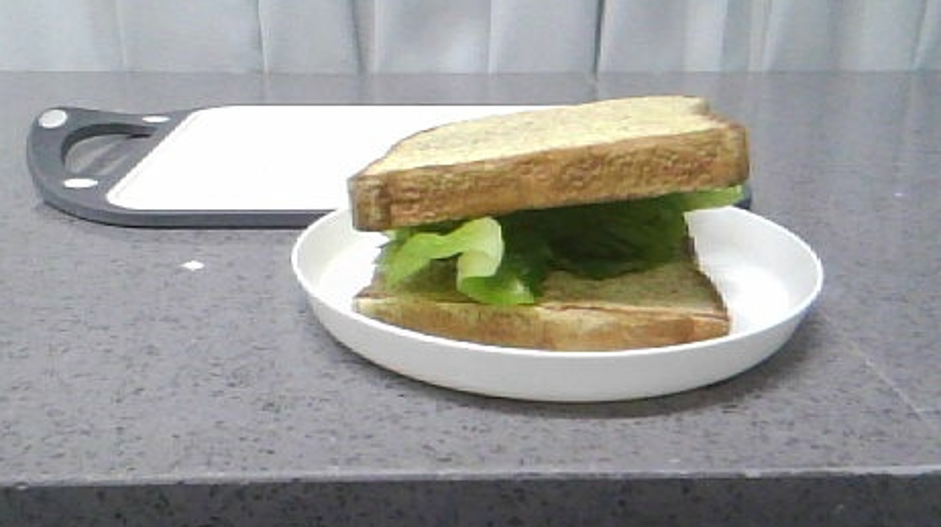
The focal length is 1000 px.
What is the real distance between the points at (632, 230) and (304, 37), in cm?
56.5
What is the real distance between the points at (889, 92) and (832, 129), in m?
0.054
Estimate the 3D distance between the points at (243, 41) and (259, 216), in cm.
44.0
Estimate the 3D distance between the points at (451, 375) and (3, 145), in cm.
72.7
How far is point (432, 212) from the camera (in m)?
0.297
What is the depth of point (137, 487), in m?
0.260
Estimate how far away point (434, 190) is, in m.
0.294
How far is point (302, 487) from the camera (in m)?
0.262
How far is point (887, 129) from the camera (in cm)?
89.9
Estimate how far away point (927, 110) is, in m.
0.865
